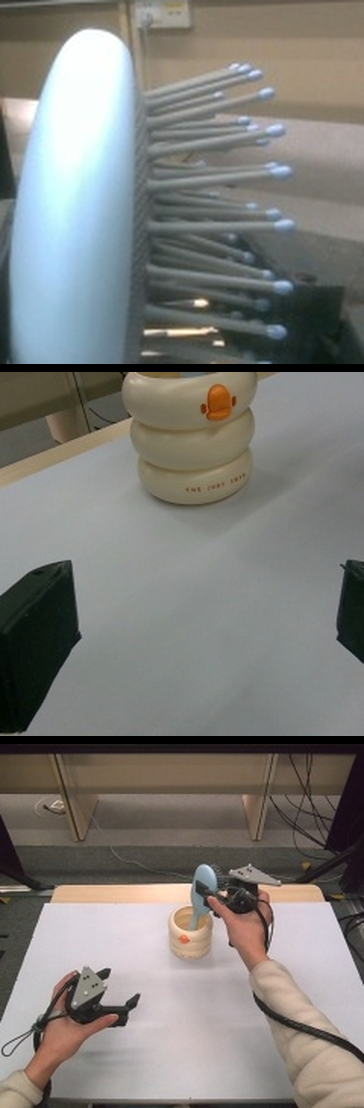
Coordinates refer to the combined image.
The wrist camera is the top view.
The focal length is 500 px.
> Camera distance of the spot at column 355, row 257? Report lengths in feet.
5 feet
> Camera distance of the spot at column 177, row 60? Report lengths in feet.
5 feet
> Camera distance of the spot at column 335, row 168? Report lengths in feet.
7 feet
> Camera distance of the spot at column 303, row 79? Report lengths in feet.
5 feet
> Estimate the real-world distance between the spot at column 303, row 79 and the spot at column 106, row 177. Report lengths in feet.
5 feet
> Any idea how far the spot at column 335, row 168 is from the spot at column 48, row 323? Report lengths in feet.
7 feet
> what's the real distance the spot at column 177, row 60 to the spot at column 355, row 257
Report lengths in feet.
3 feet
> Is the spot at column 48, row 323 less than 0.5 feet away from where the picture was taken? Reply YES or NO.
YES
